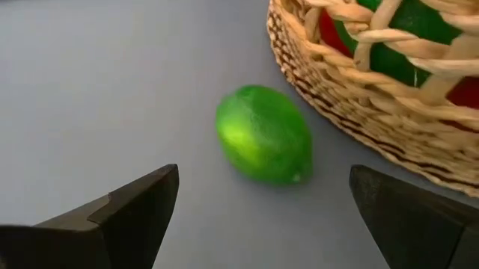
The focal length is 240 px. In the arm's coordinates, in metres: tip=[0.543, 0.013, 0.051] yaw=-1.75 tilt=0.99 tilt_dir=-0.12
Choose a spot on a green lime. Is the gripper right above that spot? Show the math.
Green lime: pixel (263, 134)
Going straight down, the gripper lands at: (265, 212)
Offset right in the image ≈ 0.002 m
Offset up in the image ≈ 0.025 m
Image right, in the arm's axes = (cos(yaw), sin(yaw)) = (cos(-1.75), sin(-1.75)) = (-0.178, -0.984)
Image up, in the arm's axes = (-sin(yaw), cos(yaw)) = (0.984, -0.178)
Move = offset right · image right + offset up · image up = 0.002 · (-0.178, -0.984) + 0.025 · (0.984, -0.178) = (0.024, -0.006) m
New position = tip + move = (0.543, 0.013) + (0.024, -0.006) = (0.567, 0.007) m
Distance to move = √(0.024² + (-0.006)²) = 0.025 m
Lined up (within 0.02 m)? 0.025 ≥ 0.02, so no
